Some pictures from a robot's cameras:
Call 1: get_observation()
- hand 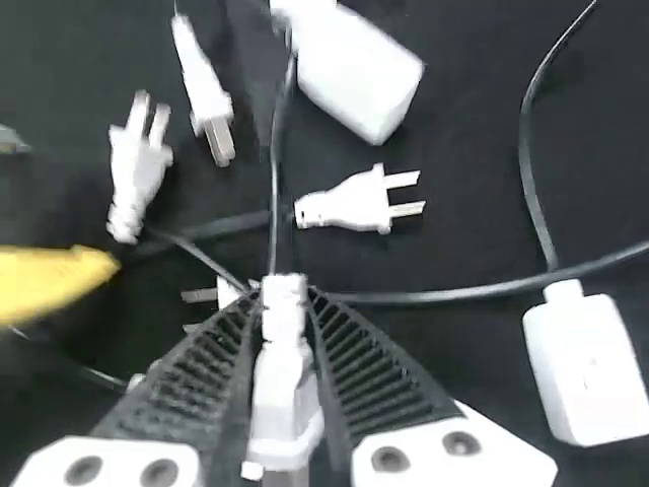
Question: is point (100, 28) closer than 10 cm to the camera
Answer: No.

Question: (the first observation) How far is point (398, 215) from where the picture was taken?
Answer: ~19.9 cm.

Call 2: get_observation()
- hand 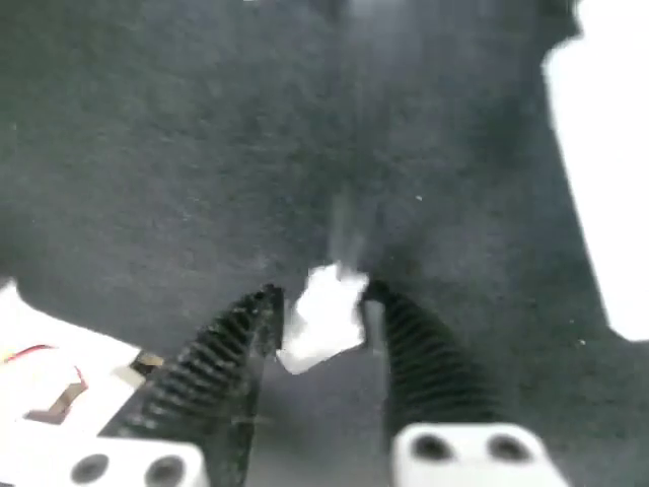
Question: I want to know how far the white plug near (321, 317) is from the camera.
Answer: ~12.4 cm.

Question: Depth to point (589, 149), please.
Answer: ~10.1 cm.

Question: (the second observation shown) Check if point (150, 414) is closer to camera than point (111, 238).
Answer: Yes.

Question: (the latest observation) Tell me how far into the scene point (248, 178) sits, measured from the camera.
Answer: ~12.7 cm.

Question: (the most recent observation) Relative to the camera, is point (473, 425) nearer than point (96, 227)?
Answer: Yes.

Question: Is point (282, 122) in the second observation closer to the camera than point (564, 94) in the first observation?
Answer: Yes.

